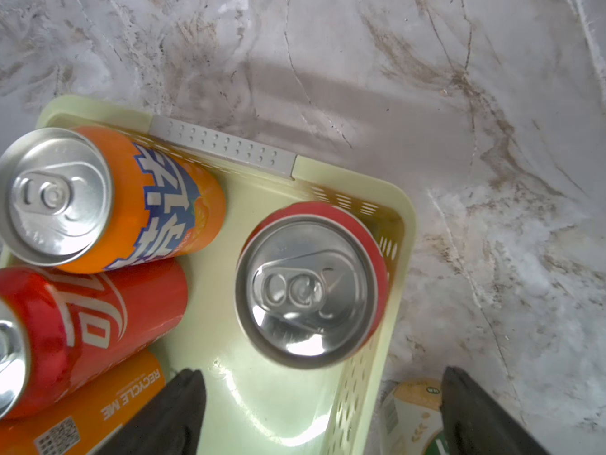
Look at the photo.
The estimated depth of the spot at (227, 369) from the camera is 9.6 in.
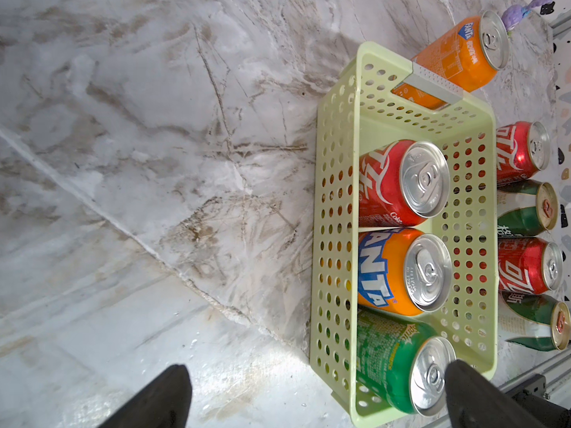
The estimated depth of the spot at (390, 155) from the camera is 7.4 in.
